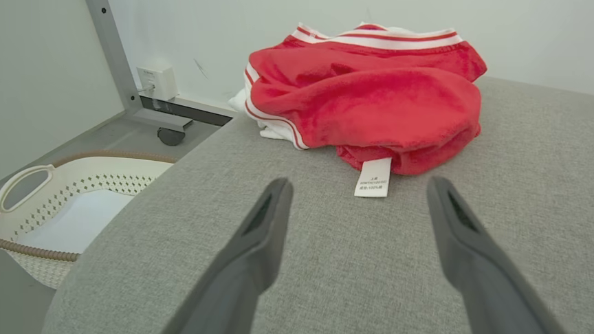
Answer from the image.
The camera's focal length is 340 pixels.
larger camera distance the white tag at (373, 176) or pixel (102, 38): Pixel (102, 38).
pixel (535, 138) camera distance: 27.4 centimetres.
proximity winner pixel (572, 216) vs pixel (588, 80): Pixel (572, 216).
camera proximity pixel (222, 294) vs pixel (498, 61): Pixel (222, 294).
pixel (128, 86) distance from lens: 100.9 centimetres.
